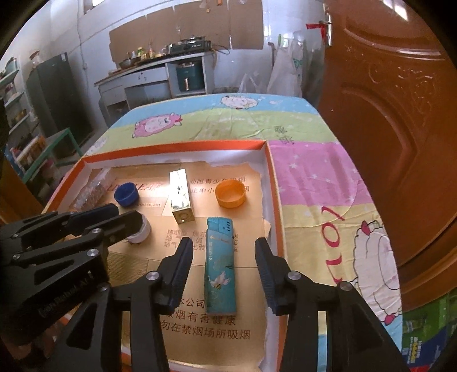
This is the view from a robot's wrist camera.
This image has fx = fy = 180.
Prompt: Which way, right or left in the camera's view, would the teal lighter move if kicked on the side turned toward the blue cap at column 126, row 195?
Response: right

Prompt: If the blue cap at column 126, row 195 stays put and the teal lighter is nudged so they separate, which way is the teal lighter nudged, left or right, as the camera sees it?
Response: right

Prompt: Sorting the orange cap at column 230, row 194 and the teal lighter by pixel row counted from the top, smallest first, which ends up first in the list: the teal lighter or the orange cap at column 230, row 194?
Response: the orange cap

